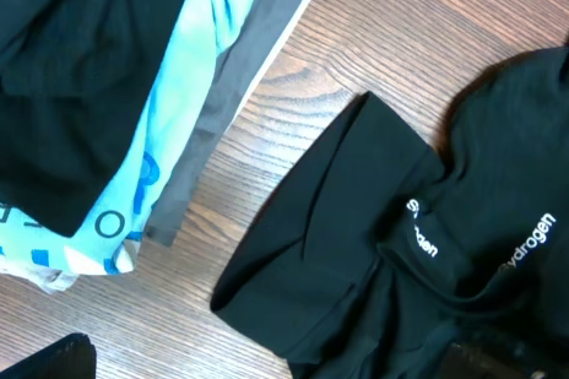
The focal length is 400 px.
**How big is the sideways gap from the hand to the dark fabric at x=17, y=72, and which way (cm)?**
Left 10.0 centimeters.

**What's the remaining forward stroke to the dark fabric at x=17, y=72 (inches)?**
3.7 inches.

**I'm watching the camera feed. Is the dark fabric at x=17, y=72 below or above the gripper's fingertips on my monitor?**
Above.

